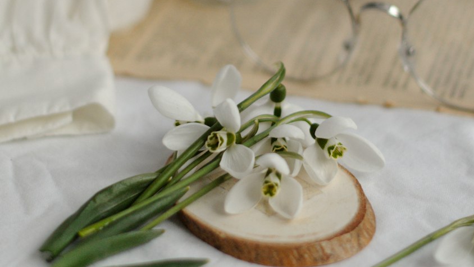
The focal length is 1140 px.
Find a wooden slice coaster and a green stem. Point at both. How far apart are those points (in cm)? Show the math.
Wooden slice coaster: pixel (282, 238), depth ≈ 40.4 cm
Green stem: pixel (381, 266), depth ≈ 39.7 cm
Offset in the image plane ≈ 3.6 cm
Depth offset = 40.4 − 39.7 = 0.7 cm
Total distance = √(offset in the image plane² + depth offset²) = √(3.6² + 0.7²) = 3.7 cm
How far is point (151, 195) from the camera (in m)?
0.420
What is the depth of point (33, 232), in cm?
41.8
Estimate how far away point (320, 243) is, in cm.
40.1
